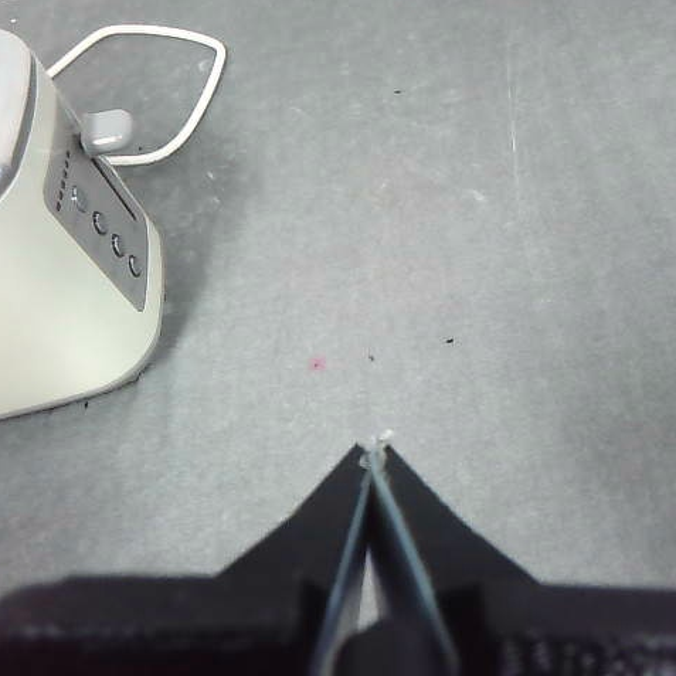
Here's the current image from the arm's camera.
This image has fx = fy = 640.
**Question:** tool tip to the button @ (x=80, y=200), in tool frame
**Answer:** Left by 0.163 m; up by 0.014 m; forward by 0.234 m

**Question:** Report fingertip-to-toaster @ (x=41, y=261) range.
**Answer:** Approx. 0.263 m

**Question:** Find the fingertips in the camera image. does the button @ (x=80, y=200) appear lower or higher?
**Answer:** Higher

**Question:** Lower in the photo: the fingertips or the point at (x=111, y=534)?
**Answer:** The point at (x=111, y=534)

